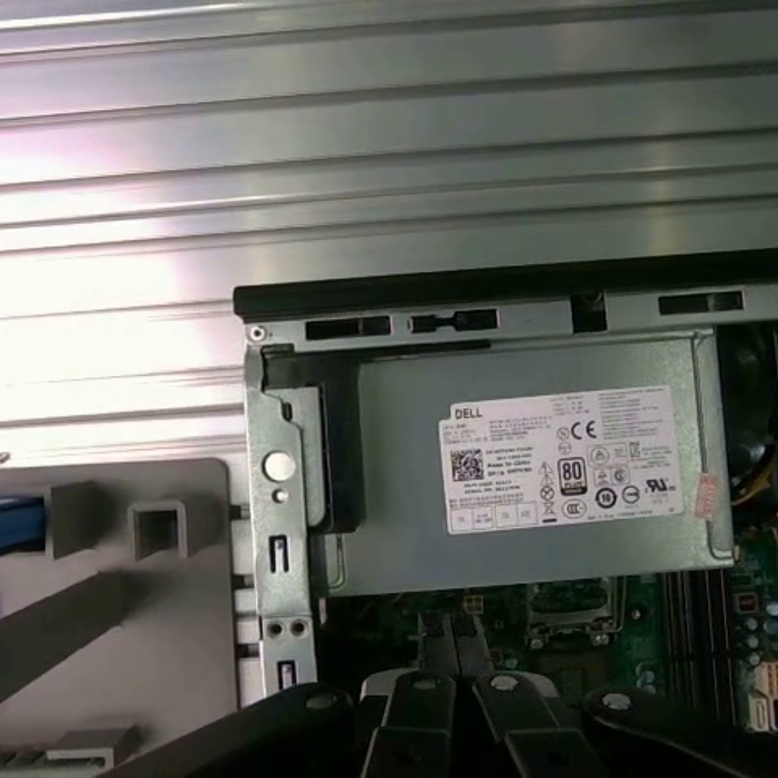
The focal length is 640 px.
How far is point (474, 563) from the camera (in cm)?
20.9
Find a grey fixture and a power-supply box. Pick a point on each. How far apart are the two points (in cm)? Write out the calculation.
Grey fixture: pixel (81, 600), depth ≈ 32.2 cm
Power-supply box: pixel (537, 472), depth ≈ 20.9 cm
Offset across the image ≈ 22.1 cm
Depth offset = 32.2 − 20.9 = 11.3 cm
Distance = √(offset across the image² + depth offset²) = √(22.1² + 11.3²) = 24.8 cm
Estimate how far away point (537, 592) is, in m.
0.34
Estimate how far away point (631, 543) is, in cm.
20.8
